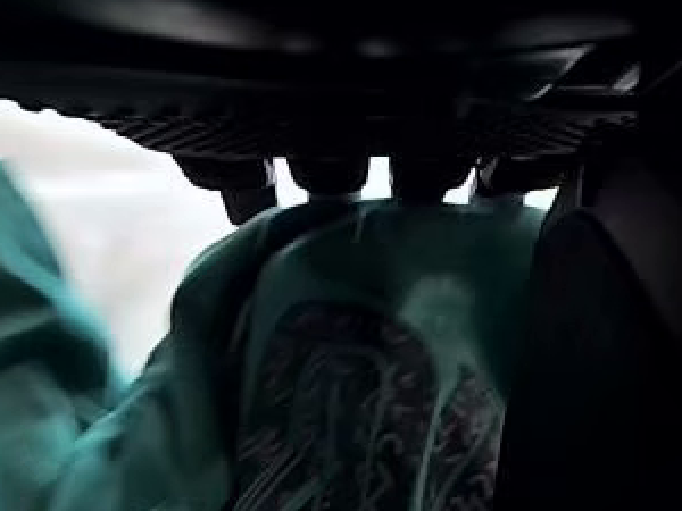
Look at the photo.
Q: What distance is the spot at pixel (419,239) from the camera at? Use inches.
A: 4.2 in.
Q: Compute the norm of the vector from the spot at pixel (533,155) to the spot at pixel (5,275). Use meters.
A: About 0.207 m apart.
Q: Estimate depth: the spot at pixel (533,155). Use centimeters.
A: Somewhere near 7.9 cm.
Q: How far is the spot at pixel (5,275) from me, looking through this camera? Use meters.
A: That's 0.234 m.
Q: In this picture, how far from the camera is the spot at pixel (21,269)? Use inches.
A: Approximately 9.5 in.
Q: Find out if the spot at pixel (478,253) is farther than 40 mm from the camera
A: Yes.
